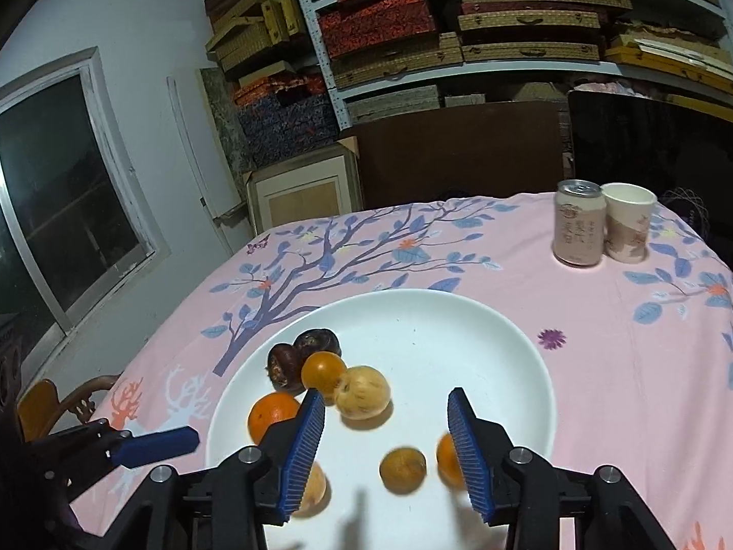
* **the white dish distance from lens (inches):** 6
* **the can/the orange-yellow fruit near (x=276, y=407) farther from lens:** can
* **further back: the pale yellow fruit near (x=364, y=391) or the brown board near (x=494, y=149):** brown board
